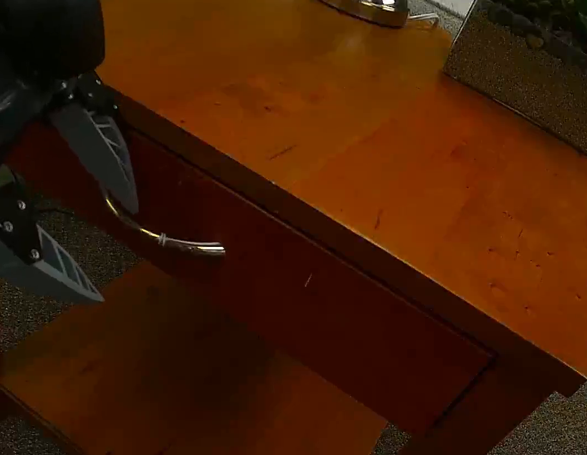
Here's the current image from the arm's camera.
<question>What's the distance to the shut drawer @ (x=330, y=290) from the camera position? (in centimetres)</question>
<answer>33.4 cm.</answer>
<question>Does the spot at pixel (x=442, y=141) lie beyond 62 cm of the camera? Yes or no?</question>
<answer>No.</answer>
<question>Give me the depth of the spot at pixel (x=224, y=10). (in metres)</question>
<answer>0.547 m.</answer>
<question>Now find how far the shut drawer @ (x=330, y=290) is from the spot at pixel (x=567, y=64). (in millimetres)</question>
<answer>411 mm.</answer>
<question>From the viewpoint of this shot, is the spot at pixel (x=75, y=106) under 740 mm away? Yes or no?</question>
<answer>Yes.</answer>
